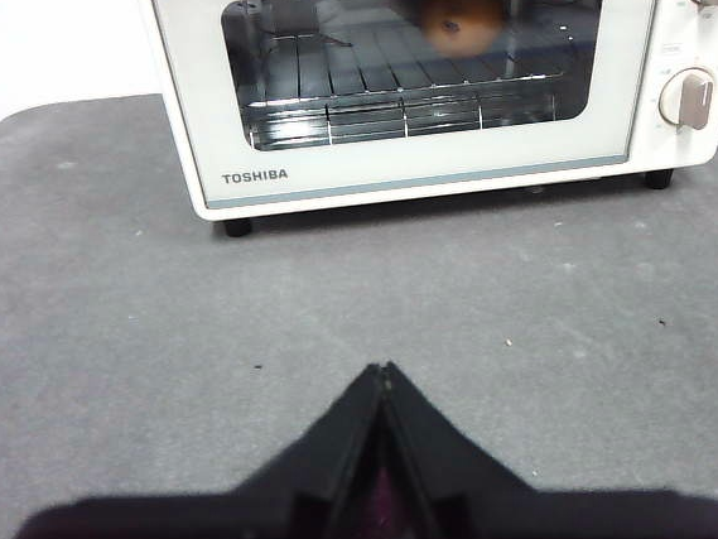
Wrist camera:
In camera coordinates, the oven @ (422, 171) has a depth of 15.3 inches.
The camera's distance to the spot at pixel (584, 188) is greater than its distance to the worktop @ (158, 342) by 4.2 inches.
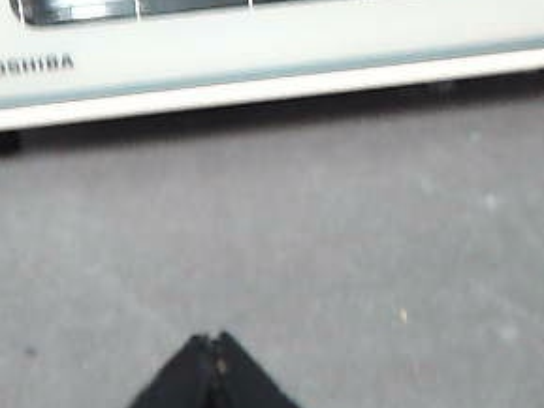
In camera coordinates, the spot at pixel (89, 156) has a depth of 16.1 inches.
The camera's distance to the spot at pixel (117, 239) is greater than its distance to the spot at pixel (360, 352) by 2.2 inches.
